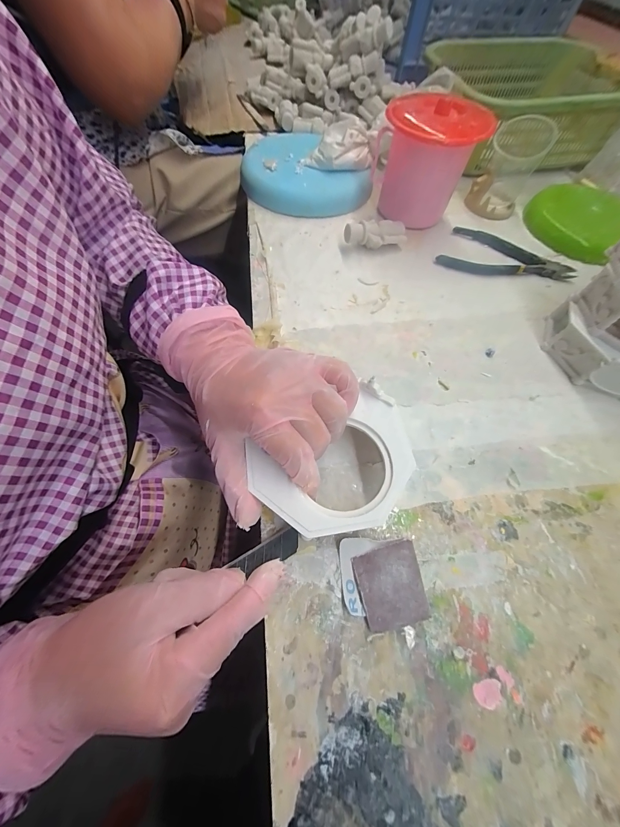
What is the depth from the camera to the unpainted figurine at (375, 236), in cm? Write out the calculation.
Edges: (343, 234), (405, 234)
Actual span across the view ≈ 7.5 cm
Span in pixels = 405 - 343 = 62 px
Focal length ≈ 280 px
Depth = focal length × actual span / span in pixels = 280 × 7.5 / 62 = 33.9 cm
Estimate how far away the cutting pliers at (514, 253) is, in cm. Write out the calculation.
Edges: (440, 255), (569, 280)
Actual span across the view ≈ 16.3 cm
Span in pixels = √((569 - 440)² + (280 - 255)²) = 131 px
Depth = focal length × actual span / span in pixels = 280 × 16.3 / 131 = 34.8 cm
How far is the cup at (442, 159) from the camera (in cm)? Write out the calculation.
Edges: (430, 92), (430, 228)
Actual span across the view ≈ 16.4 cm
Span in pixels = 228 - 92 = 136 px
Depth = focal length × actual span / span in pixels = 280 × 16.4 / 136 = 33.8 cm
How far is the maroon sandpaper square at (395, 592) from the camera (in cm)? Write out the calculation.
Edges: (379, 545), (401, 628)
Actual span across the view ≈ 5.7 cm
Span in pixels = √((401 - 379)² + (628 - 545)²) = 86 px
Depth = focal length × actual span / span in pixels = 280 × 5.7 / 86 = 18.6 cm
